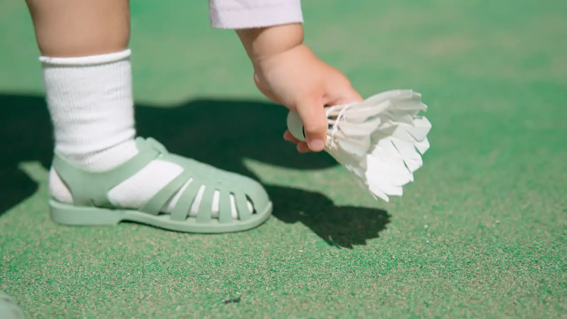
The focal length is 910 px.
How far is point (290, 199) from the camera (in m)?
0.62
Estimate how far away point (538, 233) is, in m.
0.55
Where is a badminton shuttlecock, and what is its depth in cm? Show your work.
Pixel: (376, 139)
Edge pixels: (287, 126), (428, 147)
Size in pixels = sqrt((428 - 287)^2 + (147 - 126)^2) = 143 px
Actual size: about 8.2 cm
Distance from the camera = focal length * actual size / size in pixels = 910 * 8.2 / 143 = 52.2 cm
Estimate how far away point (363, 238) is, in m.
0.56
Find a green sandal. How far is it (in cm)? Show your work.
Pixel: (149, 213)
Edge pixels: (51, 199), (270, 203)
Size in pixels = sqrt((270 - 51)^2 + (203 - 199)^2) = 219 px
Actual size: about 14.0 cm
Distance from the camera = focal length * actual size / size in pixels = 910 * 14.0 / 219 = 58.2 cm
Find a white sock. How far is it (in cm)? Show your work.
Pixel: (104, 127)
Edge pixels: (53, 58), (164, 211)
Size in pixels = sqrt((164 - 53)^2 + (211 - 58)^2) = 189 px
Actual size: about 11.8 cm
Distance from the camera = focal length * actual size / size in pixels = 910 * 11.8 / 189 = 56.8 cm
